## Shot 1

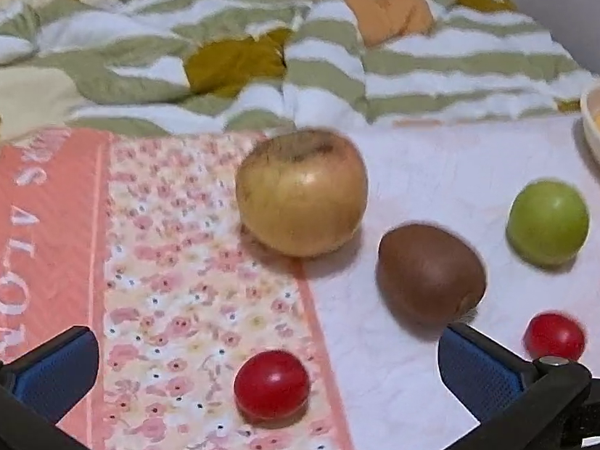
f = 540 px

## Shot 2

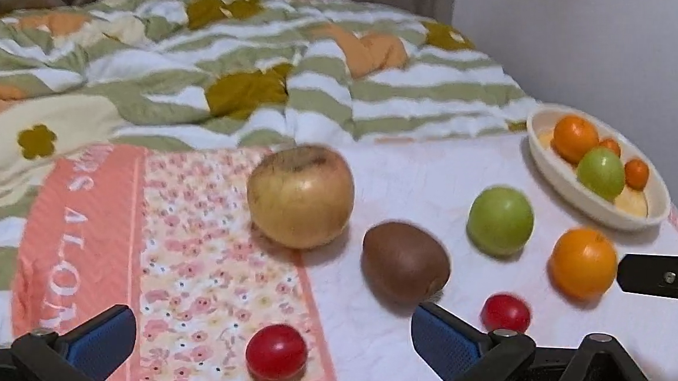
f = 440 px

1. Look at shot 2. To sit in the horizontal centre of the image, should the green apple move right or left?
left
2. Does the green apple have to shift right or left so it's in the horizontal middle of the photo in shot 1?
left
